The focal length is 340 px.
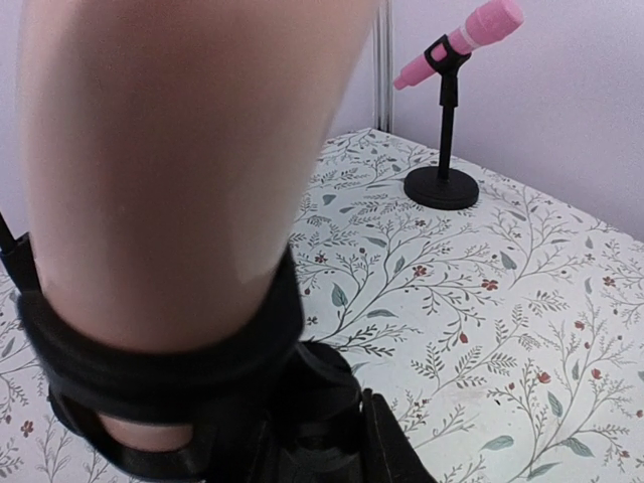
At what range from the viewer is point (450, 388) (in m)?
0.230

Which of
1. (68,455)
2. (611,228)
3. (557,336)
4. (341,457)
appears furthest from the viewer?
(611,228)

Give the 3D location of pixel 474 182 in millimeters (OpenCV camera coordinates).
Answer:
(230, -80, 470)

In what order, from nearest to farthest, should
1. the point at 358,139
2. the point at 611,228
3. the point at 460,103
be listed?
the point at 611,228 < the point at 460,103 < the point at 358,139

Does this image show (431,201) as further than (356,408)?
Yes

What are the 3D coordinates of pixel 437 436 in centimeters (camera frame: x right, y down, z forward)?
(8.2, 13.8, 20.0)

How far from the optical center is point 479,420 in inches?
8.07

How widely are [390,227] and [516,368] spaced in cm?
22.5

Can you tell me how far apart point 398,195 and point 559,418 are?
35.0cm

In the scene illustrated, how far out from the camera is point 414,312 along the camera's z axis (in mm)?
299

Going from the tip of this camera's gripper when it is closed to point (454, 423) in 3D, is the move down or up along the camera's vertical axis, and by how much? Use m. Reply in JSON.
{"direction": "down", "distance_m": 0.081}

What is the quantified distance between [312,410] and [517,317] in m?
0.279

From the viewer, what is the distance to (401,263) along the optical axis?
35.5 cm

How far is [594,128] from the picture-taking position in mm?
395

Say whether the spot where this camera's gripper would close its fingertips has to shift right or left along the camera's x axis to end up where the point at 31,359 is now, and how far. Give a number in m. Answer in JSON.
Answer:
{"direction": "left", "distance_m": 0.298}

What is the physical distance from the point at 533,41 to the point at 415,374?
0.528 metres

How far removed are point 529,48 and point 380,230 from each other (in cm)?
40.1

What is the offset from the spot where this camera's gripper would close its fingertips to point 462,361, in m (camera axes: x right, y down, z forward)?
(0.116, 0.049, 0.155)

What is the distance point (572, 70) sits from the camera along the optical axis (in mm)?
386

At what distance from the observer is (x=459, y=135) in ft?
2.032

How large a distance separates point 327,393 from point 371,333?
0.702 ft

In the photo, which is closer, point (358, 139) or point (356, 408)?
point (356, 408)

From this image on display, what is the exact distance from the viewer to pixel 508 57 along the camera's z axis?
46.6 centimetres

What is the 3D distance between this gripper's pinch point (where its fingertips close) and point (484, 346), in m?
0.220

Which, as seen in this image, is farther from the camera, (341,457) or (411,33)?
(411,33)

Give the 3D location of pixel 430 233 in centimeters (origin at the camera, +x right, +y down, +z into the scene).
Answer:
(13.3, -0.3, 39.6)

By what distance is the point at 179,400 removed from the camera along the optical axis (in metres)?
0.057
